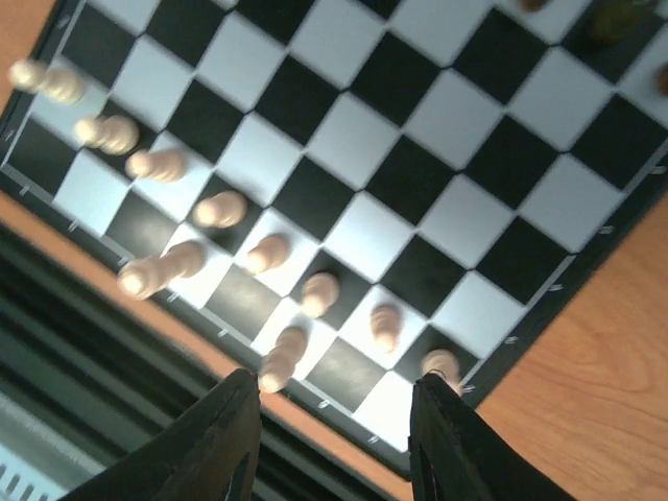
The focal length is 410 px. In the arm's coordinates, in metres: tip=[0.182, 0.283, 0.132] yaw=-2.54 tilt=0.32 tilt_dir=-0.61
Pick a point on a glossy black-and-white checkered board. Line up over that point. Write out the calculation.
Glossy black-and-white checkered board: pixel (444, 153)
Spot straight below the gripper: (365, 288)
Gap right in the image ~ 0.034 m
Gap up in the image ~ 0.063 m
Image right, in the arm's axes = (cos(yaw), sin(yaw)) = (cos(-2.54), sin(-2.54)) = (-0.824, -0.566)
Image up, in the arm's axes = (-sin(yaw), cos(yaw)) = (0.566, -0.824)
Move = gap right * image right + gap up * image up = 0.034 * (-0.824, -0.566) + 0.063 * (0.566, -0.824) = (0.008, -0.071) m
Target = tip + move = (0.182, 0.283) + (0.008, -0.071) = (0.190, 0.212) m
Length of the move = sqrt(0.008**2 + (-0.071)**2) = 0.071 m
Lined up before moving (within 0.02 m)? 0.071 >= 0.02, so no
